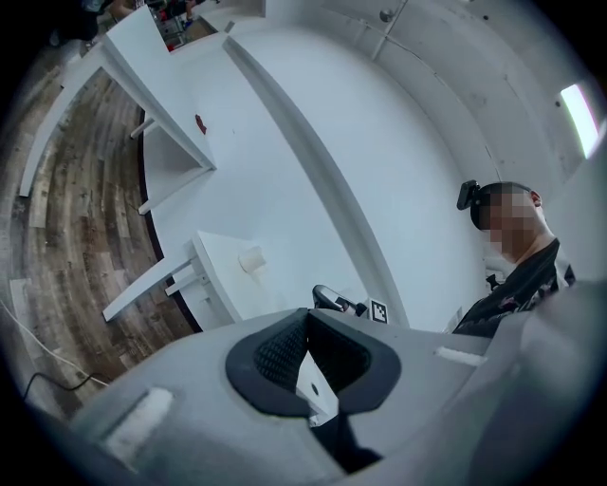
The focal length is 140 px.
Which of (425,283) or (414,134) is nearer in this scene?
(425,283)

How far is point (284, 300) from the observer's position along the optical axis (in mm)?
895

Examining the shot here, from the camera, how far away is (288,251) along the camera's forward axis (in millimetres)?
922

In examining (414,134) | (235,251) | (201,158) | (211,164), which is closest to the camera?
(235,251)

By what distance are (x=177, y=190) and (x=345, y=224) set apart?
126.2cm

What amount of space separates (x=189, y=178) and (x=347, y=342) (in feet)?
4.039

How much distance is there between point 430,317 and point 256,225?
5.123 ft

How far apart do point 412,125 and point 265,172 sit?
1521mm

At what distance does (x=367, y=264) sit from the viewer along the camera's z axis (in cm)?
100.4

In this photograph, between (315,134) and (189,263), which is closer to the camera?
(189,263)

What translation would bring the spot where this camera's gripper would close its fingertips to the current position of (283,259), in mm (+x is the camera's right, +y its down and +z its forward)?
(-155, 85, 803)

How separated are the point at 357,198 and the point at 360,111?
0.836m

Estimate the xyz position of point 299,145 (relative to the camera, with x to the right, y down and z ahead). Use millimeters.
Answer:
(-51, -703, 980)

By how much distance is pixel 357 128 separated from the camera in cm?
90.8

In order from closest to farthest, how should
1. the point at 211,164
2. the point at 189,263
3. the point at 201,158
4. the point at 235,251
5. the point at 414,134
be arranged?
the point at 189,263 → the point at 235,251 → the point at 201,158 → the point at 211,164 → the point at 414,134

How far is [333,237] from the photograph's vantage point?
3.195 ft

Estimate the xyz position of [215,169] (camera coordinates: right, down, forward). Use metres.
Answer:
(-0.644, -0.492, 0.871)

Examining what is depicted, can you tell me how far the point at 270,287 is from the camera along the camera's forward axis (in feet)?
2.546

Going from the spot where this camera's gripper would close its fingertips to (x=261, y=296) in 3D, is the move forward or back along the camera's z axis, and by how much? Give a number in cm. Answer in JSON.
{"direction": "forward", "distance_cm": 43.9}

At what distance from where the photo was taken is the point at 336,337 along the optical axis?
0.074 meters

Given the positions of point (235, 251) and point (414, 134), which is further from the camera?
point (414, 134)

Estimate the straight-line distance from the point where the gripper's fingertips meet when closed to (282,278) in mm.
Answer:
836

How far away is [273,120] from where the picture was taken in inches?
37.74

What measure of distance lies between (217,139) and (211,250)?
1053 mm

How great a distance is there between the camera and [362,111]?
36.79 inches

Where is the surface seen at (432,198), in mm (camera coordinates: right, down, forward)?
(1113, -345, 992)

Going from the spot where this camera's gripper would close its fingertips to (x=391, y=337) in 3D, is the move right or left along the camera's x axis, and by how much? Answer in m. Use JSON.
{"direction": "right", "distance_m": 0.037}
